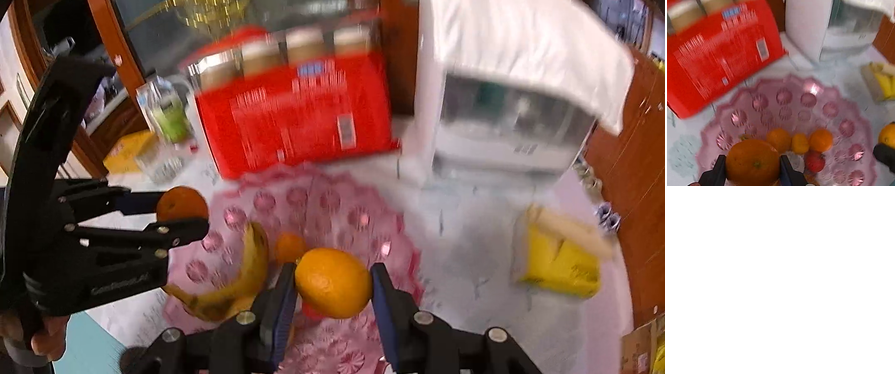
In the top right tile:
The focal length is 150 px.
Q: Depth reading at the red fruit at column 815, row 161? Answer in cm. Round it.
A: Approximately 20 cm.
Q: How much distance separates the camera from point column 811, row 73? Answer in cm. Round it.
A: Approximately 35 cm.
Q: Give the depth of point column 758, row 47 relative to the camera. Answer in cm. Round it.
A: Approximately 28 cm.
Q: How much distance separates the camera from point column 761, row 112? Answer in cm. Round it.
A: Approximately 24 cm.
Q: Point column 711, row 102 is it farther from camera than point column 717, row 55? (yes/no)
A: Yes.
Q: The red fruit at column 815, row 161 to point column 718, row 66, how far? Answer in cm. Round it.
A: Approximately 22 cm.
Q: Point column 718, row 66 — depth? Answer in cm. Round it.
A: Approximately 24 cm.
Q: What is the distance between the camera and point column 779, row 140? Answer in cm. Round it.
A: Approximately 21 cm.
